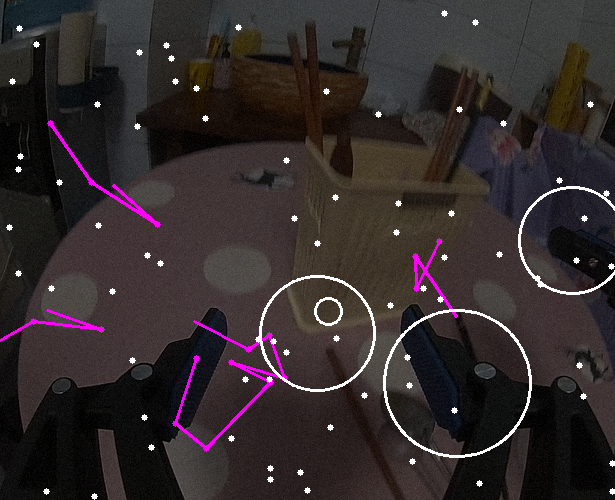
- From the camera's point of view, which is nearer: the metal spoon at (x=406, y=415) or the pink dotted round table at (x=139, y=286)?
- Of the metal spoon at (x=406, y=415) and the pink dotted round table at (x=139, y=286), the lower depth value goes to the metal spoon.
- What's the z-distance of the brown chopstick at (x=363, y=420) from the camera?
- Along the camera's viewing axis, the brown chopstick at (x=363, y=420) is 210 mm out.
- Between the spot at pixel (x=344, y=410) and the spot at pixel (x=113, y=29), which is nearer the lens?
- When the spot at pixel (x=113, y=29) and the spot at pixel (x=344, y=410) are compared by distance to the camera, the closer is the spot at pixel (x=344, y=410).
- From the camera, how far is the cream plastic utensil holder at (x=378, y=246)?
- Along the camera's viewing axis, the cream plastic utensil holder at (x=378, y=246) is 213 mm out.
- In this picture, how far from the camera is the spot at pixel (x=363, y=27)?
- The camera is separated from the spot at pixel (x=363, y=27) by 840 mm.
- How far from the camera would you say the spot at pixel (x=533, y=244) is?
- As far as I can tell, the spot at pixel (x=533, y=244) is 472 mm from the camera.
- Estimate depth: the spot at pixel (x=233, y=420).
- Relative to the camera, the spot at pixel (x=233, y=420) sits at a depth of 196 mm.
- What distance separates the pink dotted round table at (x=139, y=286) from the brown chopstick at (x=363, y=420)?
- Taking depth into account, the pink dotted round table at (x=139, y=286) and the brown chopstick at (x=363, y=420) are 238 mm apart.
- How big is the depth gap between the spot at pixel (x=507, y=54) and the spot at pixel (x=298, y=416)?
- The front-to-back separation from the spot at pixel (x=298, y=416) back to the spot at pixel (x=507, y=54) is 599 mm.
